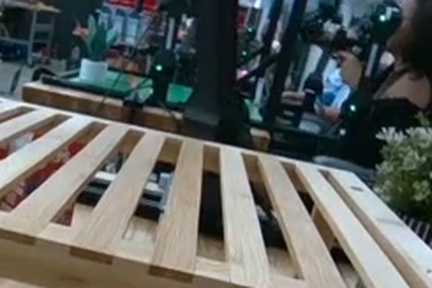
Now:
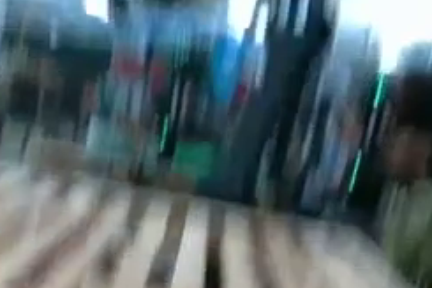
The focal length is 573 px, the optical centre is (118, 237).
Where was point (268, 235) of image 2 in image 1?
[265, 170]
